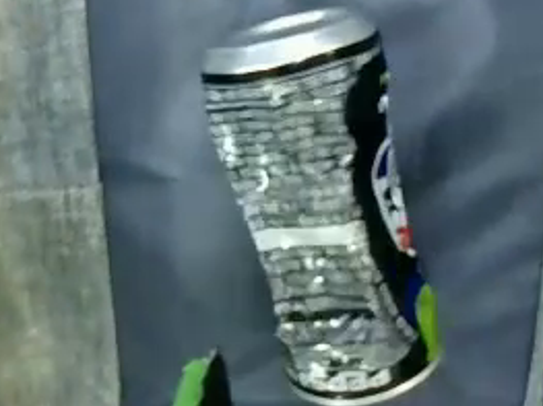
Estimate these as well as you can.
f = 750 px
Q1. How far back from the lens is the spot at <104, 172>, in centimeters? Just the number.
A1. 25.4

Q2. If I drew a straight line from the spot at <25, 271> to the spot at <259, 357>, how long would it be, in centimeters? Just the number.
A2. 9.0

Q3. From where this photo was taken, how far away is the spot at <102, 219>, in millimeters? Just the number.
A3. 259

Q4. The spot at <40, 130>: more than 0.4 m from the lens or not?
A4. no

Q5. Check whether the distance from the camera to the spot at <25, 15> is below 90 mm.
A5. no

